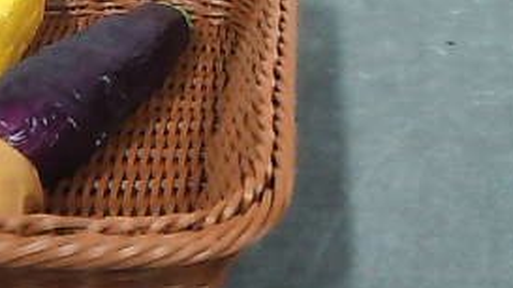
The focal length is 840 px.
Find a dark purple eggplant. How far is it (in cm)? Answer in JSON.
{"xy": [55, 102], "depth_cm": 31.5}
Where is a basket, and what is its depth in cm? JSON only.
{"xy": [130, 251], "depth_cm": 23.0}
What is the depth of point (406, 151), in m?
0.392
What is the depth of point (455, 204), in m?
0.361
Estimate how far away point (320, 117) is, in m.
0.409
